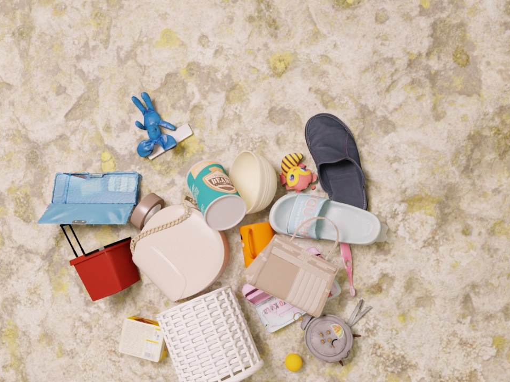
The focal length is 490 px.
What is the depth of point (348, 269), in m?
1.114
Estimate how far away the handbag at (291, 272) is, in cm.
103.9
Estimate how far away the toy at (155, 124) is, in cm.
123.0
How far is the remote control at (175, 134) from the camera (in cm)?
124.7
